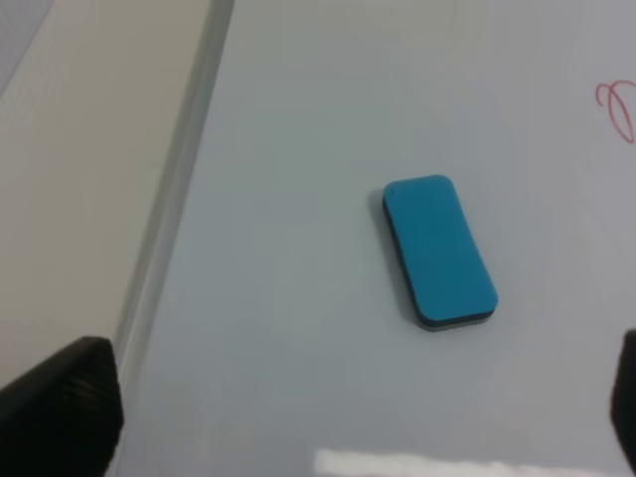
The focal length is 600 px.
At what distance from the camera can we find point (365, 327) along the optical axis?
0.388 m

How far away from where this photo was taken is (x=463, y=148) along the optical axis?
17.97 inches

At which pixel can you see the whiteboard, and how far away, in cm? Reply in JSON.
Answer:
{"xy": [298, 150], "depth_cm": 46.0}

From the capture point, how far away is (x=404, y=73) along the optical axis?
49.4 centimetres

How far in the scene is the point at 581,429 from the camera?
0.353 metres

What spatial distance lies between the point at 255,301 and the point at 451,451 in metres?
0.151

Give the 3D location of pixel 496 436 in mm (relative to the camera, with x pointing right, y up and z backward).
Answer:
(103, -116, -352)

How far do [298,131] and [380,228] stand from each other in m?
0.105

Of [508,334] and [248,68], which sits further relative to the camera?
[248,68]

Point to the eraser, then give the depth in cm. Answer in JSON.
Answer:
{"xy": [439, 250], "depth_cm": 39.6}

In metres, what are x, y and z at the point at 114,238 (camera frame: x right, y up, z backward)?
(-0.144, -0.002, -0.433)

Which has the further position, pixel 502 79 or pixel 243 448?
pixel 502 79

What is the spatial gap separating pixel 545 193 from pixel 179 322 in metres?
0.270

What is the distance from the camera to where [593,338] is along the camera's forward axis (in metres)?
0.381

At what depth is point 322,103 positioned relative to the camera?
1.579 feet

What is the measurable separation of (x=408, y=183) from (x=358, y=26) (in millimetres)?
175

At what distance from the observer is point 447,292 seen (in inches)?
15.02

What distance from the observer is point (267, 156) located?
45.8cm

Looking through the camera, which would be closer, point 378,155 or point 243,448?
point 243,448
